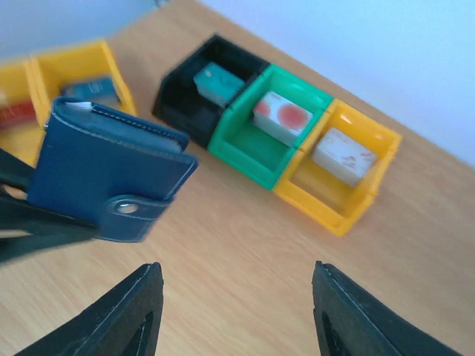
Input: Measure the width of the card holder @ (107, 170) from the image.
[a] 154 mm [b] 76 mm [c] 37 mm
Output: [b]
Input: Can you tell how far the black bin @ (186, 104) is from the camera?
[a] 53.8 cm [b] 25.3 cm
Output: [a]
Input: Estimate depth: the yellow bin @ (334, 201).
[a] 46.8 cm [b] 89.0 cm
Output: [a]
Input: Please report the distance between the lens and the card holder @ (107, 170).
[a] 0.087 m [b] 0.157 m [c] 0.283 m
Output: [b]
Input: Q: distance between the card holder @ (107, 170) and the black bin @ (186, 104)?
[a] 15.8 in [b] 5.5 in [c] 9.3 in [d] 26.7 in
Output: [a]
